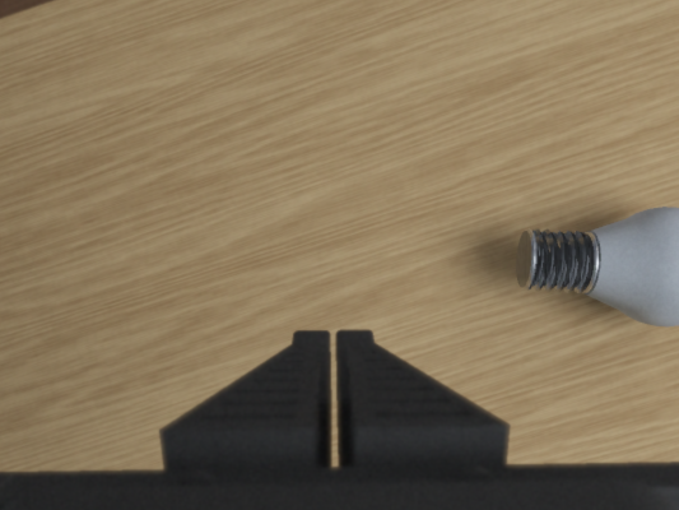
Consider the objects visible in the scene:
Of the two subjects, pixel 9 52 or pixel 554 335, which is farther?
pixel 9 52

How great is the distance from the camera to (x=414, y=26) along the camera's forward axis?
0.28 metres

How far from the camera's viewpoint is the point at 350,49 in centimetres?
28.0

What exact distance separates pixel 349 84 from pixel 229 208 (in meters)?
0.08

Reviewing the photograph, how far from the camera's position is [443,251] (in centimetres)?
26.8

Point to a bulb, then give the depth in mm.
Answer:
(636,264), 223 mm

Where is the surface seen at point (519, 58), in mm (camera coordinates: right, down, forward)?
(83, -91, 276)

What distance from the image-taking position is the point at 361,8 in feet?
0.93

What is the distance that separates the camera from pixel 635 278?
8.80 inches

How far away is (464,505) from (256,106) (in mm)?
242

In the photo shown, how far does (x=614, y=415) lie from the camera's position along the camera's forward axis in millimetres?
257

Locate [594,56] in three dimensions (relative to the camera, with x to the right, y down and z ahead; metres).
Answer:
(0.117, -0.091, 0.275)

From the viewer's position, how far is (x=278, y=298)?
10.58 inches

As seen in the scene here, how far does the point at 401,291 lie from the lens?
26.7cm

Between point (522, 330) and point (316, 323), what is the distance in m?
0.09

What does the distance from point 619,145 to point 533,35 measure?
6.5cm
